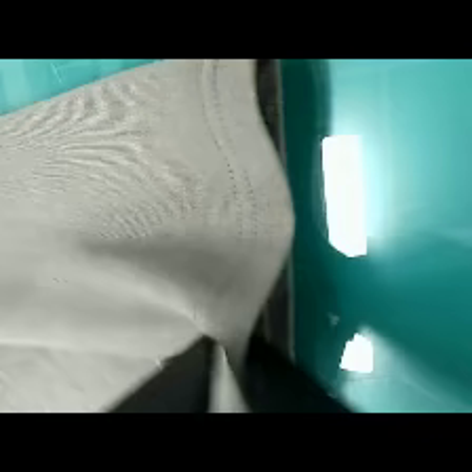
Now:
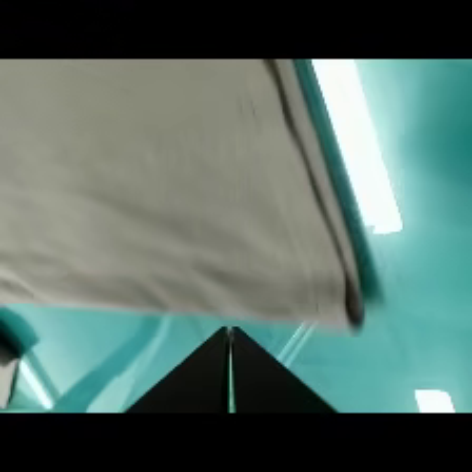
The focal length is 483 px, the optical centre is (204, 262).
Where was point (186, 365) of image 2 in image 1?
on the gripper
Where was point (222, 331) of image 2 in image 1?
on the gripper
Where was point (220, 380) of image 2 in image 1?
on the gripper
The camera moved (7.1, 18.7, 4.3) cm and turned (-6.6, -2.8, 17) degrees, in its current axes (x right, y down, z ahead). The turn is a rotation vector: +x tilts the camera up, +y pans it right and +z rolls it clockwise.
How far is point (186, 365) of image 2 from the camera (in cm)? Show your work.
Same point in image 1: it moves with the camera, so can't triangulate
Estimated depth ≈ 13.3 cm
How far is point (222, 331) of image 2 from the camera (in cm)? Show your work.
Same point in image 1: it moves with the camera, so can't triangulate
Estimated depth ≈ 16.3 cm
